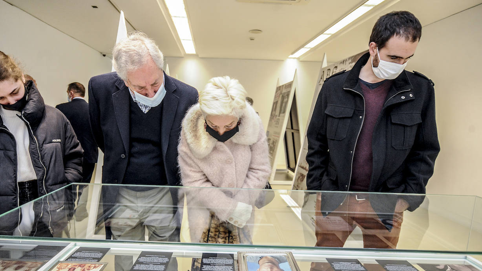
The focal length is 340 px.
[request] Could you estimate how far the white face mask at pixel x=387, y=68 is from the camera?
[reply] Depth: 1.57 meters.
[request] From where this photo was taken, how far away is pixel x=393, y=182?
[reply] It's roughly 1.66 meters from the lens.
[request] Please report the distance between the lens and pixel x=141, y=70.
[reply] Roughly 1.50 meters.
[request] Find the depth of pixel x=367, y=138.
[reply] About 1.67 meters.
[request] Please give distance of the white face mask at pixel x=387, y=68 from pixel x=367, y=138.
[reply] Close to 0.33 meters.
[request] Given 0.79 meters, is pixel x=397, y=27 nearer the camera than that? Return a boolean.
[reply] false
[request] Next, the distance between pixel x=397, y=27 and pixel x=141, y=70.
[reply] The distance is about 1.12 meters.
